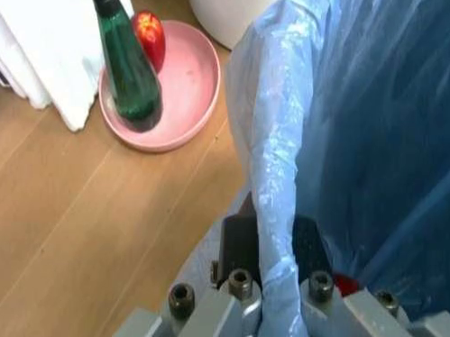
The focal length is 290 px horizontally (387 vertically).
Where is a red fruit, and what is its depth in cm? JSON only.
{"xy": [150, 37], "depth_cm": 48.0}
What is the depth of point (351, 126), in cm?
21.4
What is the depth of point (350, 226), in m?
0.282
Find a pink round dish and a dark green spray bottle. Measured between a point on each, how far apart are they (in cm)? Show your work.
Pink round dish: pixel (177, 91), depth ~ 53.1 cm
Dark green spray bottle: pixel (128, 67), depth ~ 42.4 cm
Gap in the image plane ~ 4.9 cm
Depth gap = 53.1 - 42.4 = 10.7 cm
Total distance = sqrt(gap in the image plane**2 + depth gap**2) = sqrt(4.9**2 + 10.7**2) = 11.8 cm
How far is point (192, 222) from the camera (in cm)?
45.6
